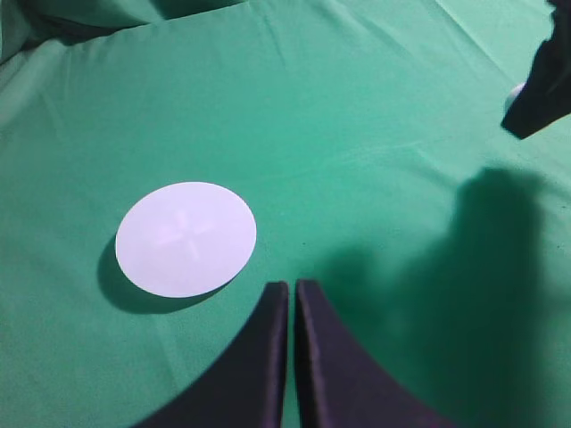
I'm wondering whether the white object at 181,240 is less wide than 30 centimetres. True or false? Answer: True
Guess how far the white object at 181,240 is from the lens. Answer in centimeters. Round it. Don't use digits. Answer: Thirty-eight centimetres
